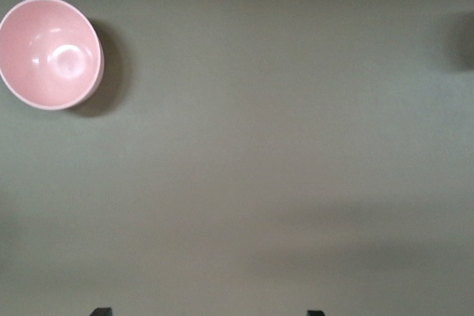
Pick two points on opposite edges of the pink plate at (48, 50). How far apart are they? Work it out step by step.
Real size ~ 13.3 cm
Edge pixels: (1, 76), (93, 30)
Apparent size = sqrt((93 - 1)**2 + (76 - 30)**2) = 103 px
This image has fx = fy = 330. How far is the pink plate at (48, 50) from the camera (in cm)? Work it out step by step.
Depth = focal length * real size / apparent size = 330 * 13.3 / 103 = 42.6 cm
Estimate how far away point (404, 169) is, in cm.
48.1
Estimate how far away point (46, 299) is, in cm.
52.5
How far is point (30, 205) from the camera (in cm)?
50.2
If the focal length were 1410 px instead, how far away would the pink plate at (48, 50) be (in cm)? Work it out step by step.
Depth = focal length * real size / apparent size = 1410 * 13.3 / 103 = 182.1 cm
